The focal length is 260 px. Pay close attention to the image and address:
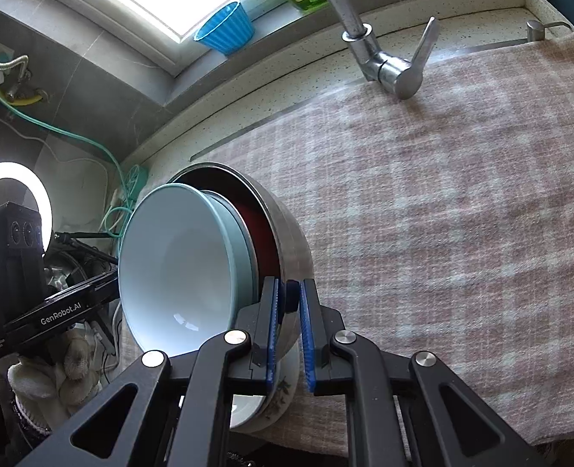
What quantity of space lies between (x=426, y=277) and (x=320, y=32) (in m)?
0.394

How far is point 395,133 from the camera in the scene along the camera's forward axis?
0.247 metres

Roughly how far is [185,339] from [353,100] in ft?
1.006

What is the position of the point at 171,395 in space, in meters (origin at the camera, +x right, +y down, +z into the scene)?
(-0.034, 0.050, 0.063)

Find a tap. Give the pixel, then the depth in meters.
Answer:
[373, 45], 0.228 meters

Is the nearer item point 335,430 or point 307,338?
point 307,338

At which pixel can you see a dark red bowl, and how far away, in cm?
(259, 239), 12.8 cm

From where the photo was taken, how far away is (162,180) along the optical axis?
51.0 cm

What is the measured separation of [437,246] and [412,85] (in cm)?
17.0

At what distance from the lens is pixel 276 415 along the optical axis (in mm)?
216

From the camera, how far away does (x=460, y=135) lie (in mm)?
208

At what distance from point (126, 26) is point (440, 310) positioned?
0.735m

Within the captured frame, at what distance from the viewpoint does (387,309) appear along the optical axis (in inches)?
8.51

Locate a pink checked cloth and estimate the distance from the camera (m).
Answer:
(454, 226), 0.198 m

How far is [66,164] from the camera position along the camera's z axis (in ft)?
1.843

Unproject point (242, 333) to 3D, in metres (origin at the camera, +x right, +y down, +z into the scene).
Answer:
(-0.014, 0.032, 0.080)

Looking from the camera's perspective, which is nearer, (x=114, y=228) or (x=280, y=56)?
(x=280, y=56)

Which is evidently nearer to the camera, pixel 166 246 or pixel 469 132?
pixel 166 246

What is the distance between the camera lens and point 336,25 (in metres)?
0.325

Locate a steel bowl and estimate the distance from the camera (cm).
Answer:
(289, 242), 13.1 cm

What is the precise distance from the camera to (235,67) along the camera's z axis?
418mm
